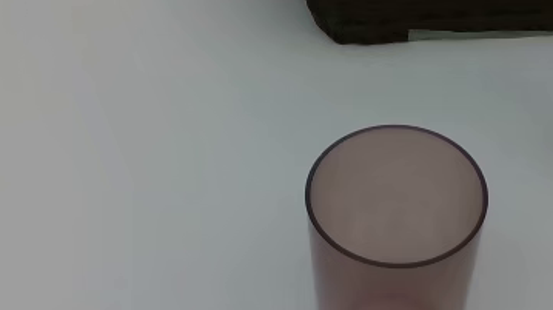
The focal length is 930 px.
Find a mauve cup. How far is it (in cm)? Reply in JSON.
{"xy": [396, 196], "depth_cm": 39.9}
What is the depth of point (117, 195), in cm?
47.4
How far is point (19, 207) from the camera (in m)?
0.47
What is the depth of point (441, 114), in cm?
51.7
